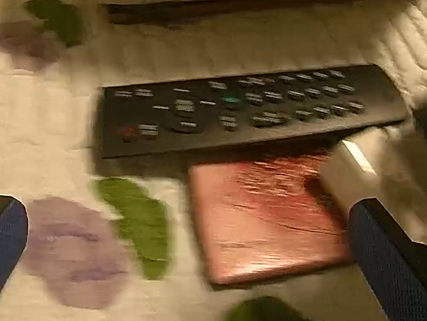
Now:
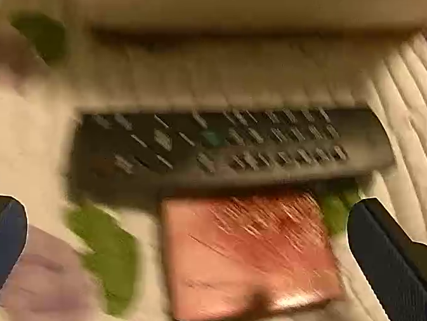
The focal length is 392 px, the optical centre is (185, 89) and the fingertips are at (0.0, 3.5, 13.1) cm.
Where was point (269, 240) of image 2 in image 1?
[295, 197]
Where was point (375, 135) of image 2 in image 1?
[389, 91]
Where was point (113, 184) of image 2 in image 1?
[139, 151]
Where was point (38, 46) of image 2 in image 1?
[54, 29]
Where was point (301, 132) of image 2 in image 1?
[317, 91]
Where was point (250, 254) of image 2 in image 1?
[278, 213]
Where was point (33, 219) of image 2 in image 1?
[63, 192]
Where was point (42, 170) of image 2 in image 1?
[67, 145]
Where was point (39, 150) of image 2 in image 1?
[62, 126]
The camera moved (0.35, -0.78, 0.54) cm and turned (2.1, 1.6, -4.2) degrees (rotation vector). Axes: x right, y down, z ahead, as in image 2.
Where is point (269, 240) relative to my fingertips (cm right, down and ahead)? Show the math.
In image 1: (295, 197)
Lens distortion: too large to triangulate
Depth by eye ≈ 15.2 cm
Right of the camera ≈ 3.5 cm
Down from the camera ≈ 6.3 cm
From the fingertips = (right, down, depth) − fingertips = (3.5, 6.3, 15.2) − (0.0, 3.5, 13.1) = (3.5, 2.8, 2.1) cm
Between the fingers? no
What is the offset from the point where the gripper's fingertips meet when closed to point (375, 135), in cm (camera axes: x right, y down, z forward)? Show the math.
In image 1: (389, 91)
Lens distortion: too large to triangulate
Depth by eye ≈ 17.5 cm
Right of the camera ≈ 9.3 cm
Down from the camera ≈ 2.3 cm
From the fingertips = (right, down, depth) − fingertips = (9.3, 2.3, 17.5) − (0.0, 3.5, 13.1) = (9.3, -1.2, 4.4) cm
Between the fingers? no
